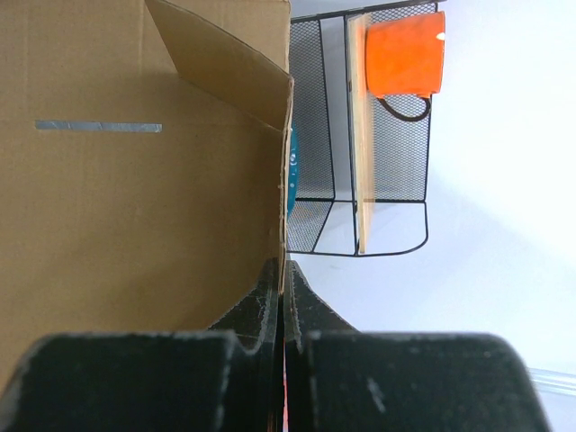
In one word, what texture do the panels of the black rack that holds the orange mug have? Mesh
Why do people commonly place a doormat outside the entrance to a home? A doormat allows people to wipe dirt and moisture from their shoes before entering.
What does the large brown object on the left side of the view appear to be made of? Corrugated cardboard
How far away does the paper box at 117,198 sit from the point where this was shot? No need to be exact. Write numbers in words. One hundred sixty-six millimetres
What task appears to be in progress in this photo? A gripper appears to be handling or approaching a large brown box beside a rack.
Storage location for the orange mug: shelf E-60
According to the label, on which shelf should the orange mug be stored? The orange mug should be stored on shelf E-60.
